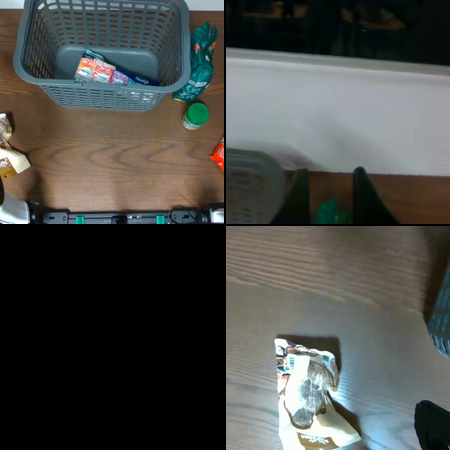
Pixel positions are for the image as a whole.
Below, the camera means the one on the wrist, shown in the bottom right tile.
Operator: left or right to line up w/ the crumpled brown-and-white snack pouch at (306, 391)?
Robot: left
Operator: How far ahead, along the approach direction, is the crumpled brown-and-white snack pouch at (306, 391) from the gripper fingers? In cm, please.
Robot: 20.1
